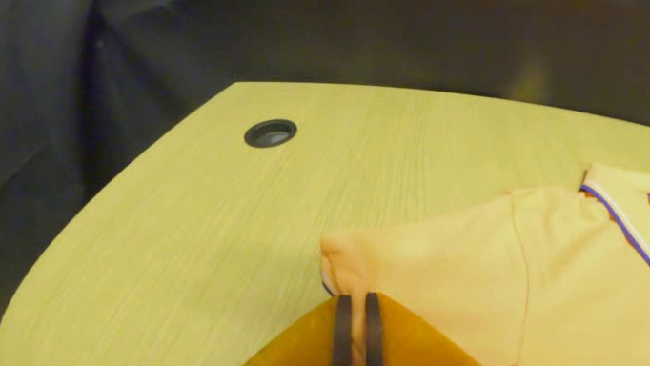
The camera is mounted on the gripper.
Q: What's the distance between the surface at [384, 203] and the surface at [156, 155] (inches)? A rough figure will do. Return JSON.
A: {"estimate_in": 10}
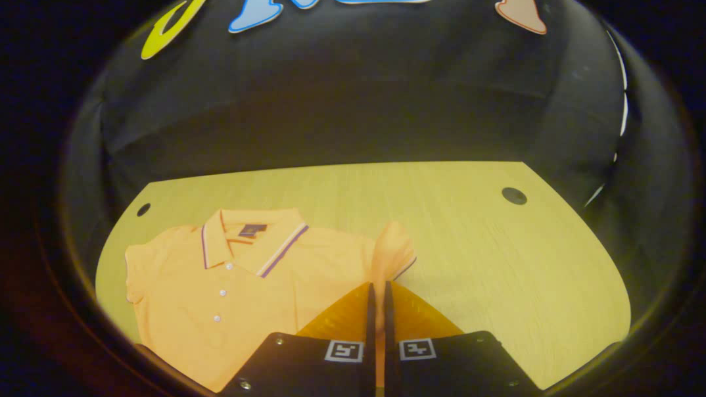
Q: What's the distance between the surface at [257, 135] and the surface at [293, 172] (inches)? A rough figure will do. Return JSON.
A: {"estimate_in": 5}
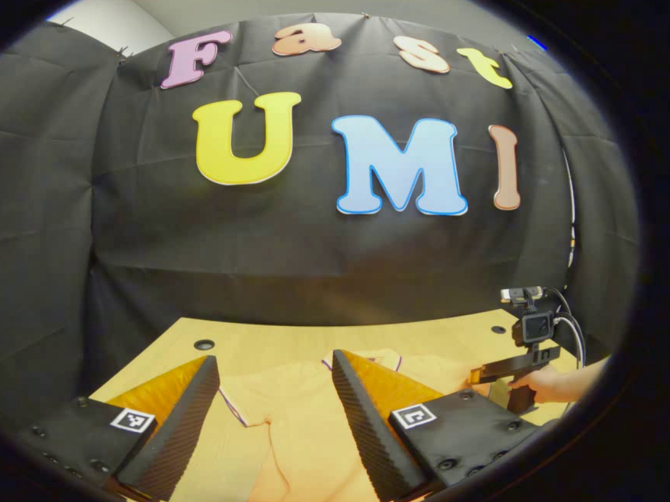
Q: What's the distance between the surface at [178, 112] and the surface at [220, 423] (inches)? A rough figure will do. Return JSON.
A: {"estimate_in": 44}
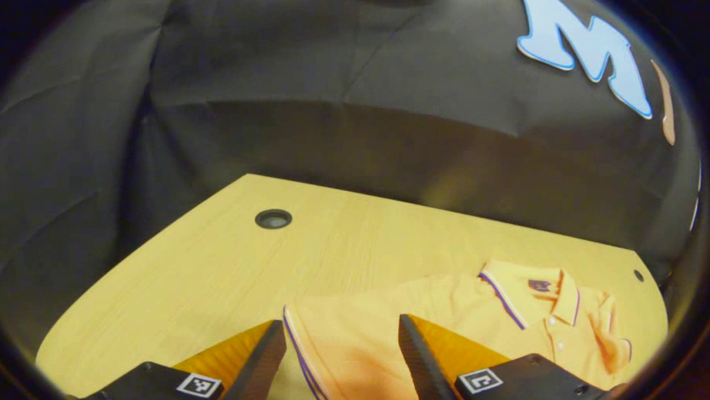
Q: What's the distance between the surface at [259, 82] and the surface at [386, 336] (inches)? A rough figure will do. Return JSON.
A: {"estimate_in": 22}
